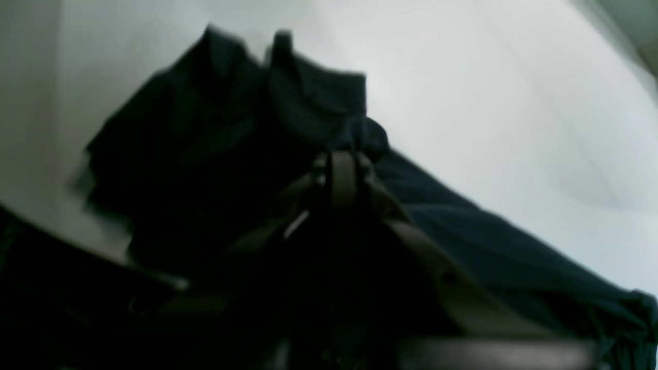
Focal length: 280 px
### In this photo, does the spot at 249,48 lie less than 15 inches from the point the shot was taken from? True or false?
true

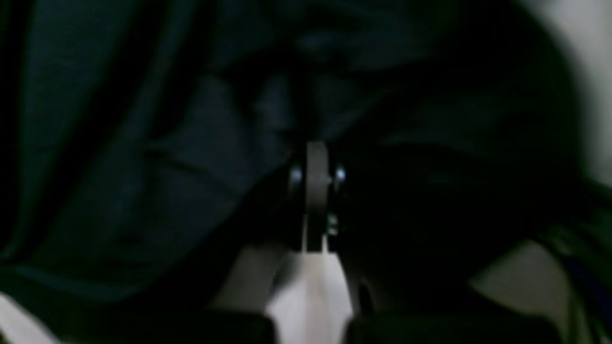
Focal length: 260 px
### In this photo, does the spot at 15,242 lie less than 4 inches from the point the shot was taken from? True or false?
false

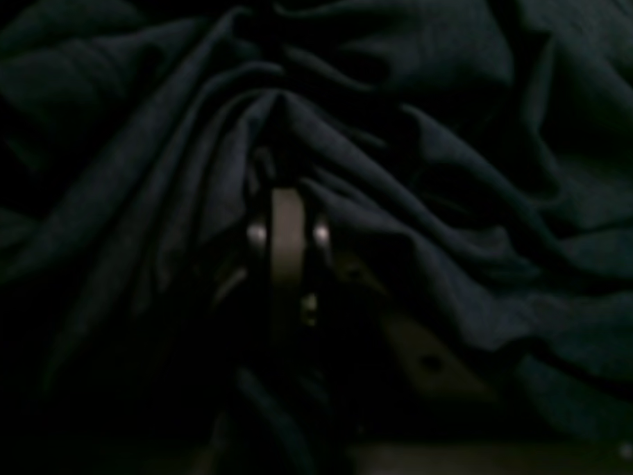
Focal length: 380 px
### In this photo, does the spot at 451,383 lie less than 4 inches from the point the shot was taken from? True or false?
true

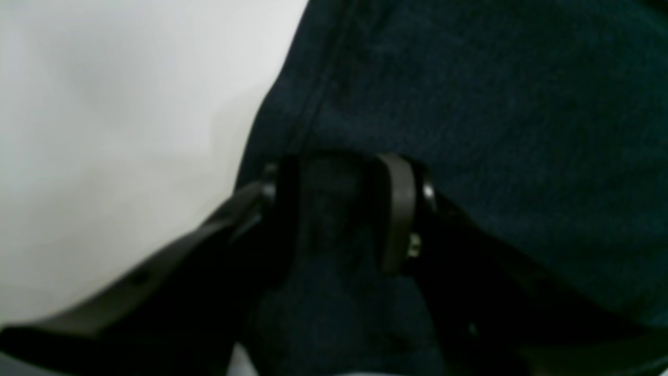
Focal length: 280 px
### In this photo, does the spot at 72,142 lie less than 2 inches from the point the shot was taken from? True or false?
false

